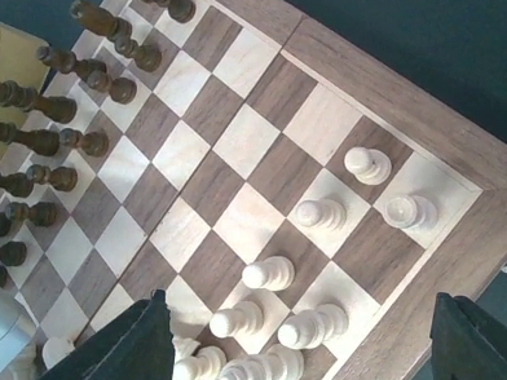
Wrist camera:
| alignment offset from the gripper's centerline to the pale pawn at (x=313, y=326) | 0.6 centimeters to the right and 7.5 centimeters down |
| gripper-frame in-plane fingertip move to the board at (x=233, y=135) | 3.4 centimeters to the left and 3.7 centimeters down |
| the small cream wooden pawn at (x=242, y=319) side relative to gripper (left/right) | Left |
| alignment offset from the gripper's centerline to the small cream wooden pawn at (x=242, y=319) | 2.5 centimeters to the left and 9.6 centimeters down |
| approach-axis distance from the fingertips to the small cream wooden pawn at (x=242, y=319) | 9.9 centimeters |
